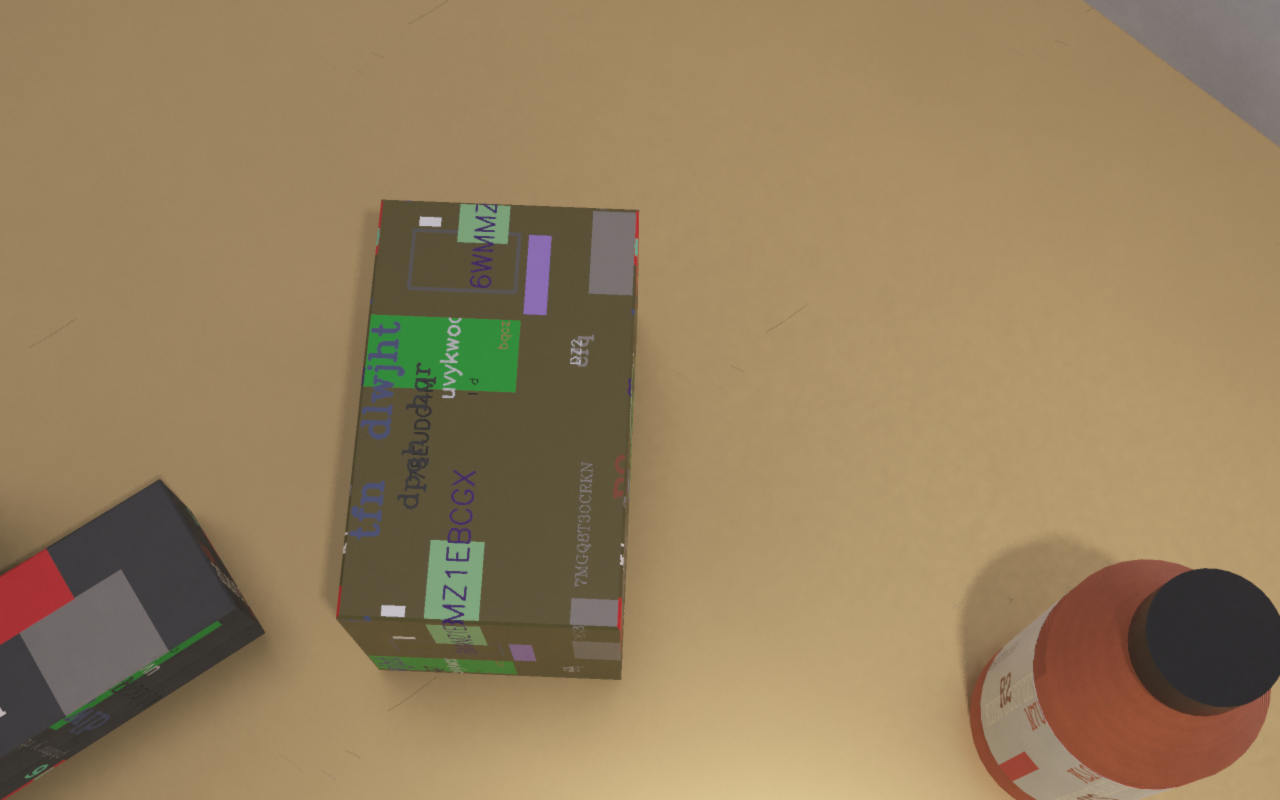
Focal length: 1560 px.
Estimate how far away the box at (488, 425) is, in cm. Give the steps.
True size ≈ 13.2 cm
Edges: (477, 673), (498, 204)
Size in pixels = sqrt((498 - 477)^2 + (673 - 204)^2) = 469 px
Depth = focal length * true size / size in pixels = 1560 * 13.2 / 469 = 43.9 cm
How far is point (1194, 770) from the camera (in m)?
0.357
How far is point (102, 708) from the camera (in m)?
0.427
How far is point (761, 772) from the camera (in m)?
0.446
